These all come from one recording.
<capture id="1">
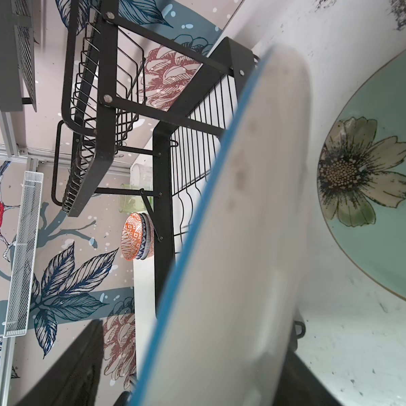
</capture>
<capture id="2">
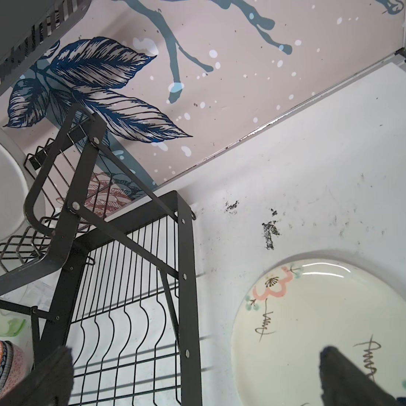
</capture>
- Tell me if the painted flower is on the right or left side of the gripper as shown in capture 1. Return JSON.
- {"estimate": "right"}
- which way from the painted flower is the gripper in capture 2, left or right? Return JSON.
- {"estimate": "left"}
